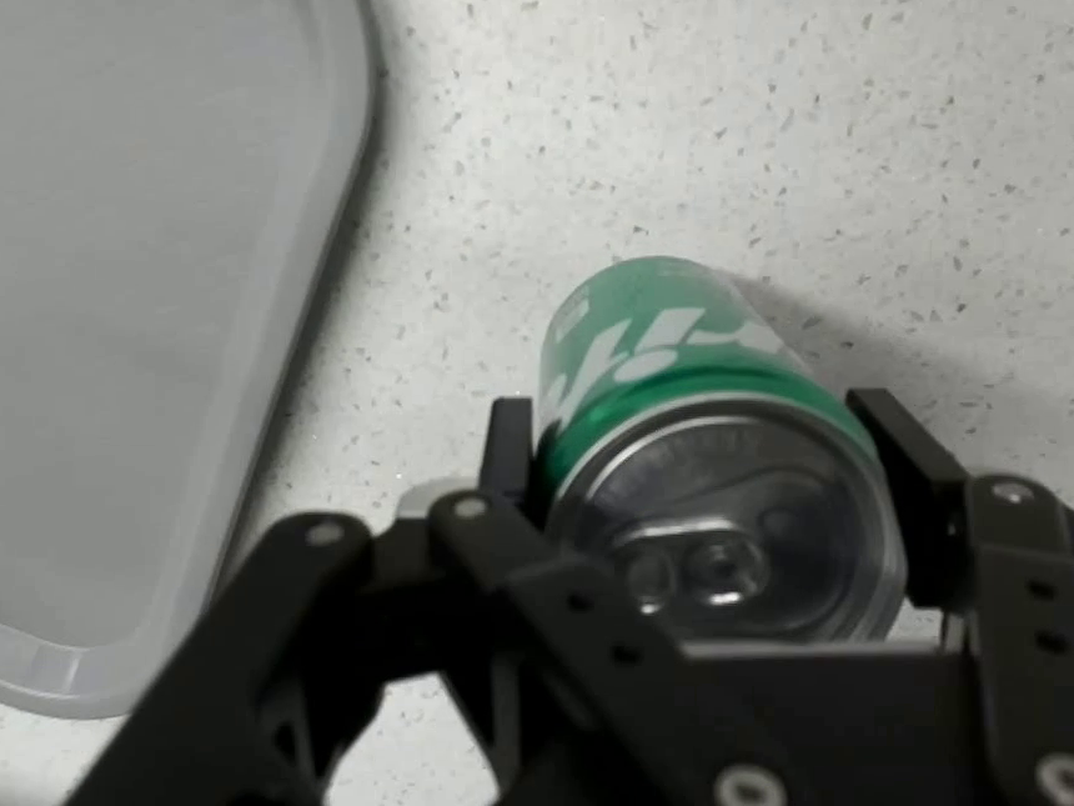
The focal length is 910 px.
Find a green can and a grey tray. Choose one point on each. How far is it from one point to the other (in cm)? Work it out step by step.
Green can: at (711, 476), depth ≈ 13.5 cm
Grey tray: at (45, 89), depth ≈ 24.5 cm
Gap in the image plane ≈ 18.0 cm
Depth gap = 24.5 - 13.5 = 11.0 cm
Total distance = √(gap in the image plane² + depth gap²) = √(18.0² + 11.0²) = 21.1 cm
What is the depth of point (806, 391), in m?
0.14
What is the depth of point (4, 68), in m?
0.24
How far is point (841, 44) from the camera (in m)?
0.22
